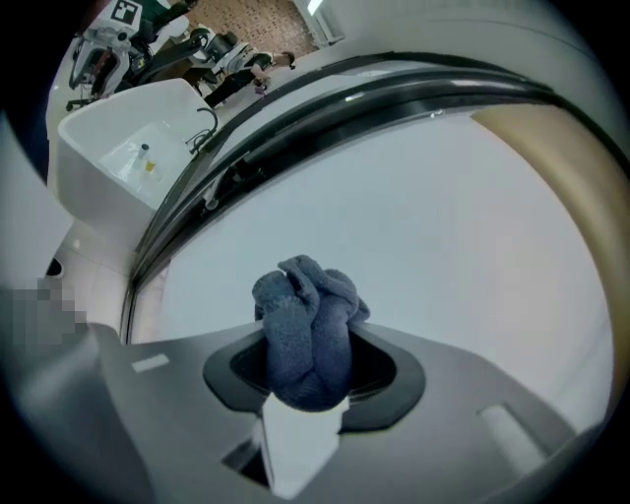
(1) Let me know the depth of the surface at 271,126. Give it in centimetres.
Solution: Approximately 27.4 cm
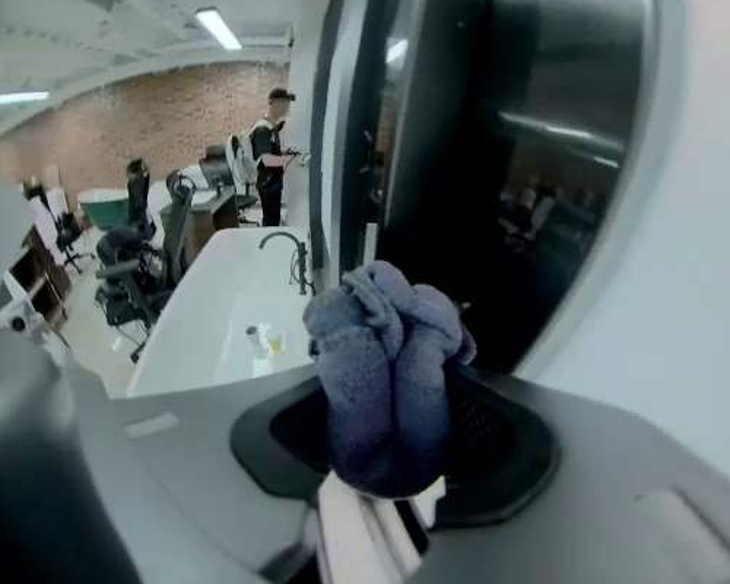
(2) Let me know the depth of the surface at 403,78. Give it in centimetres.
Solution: Approximately 7.2 cm
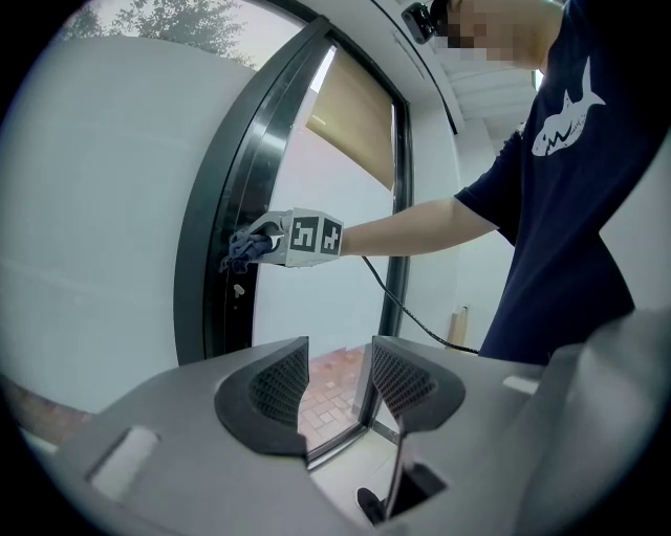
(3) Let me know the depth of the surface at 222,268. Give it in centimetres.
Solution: Approximately 31.3 cm
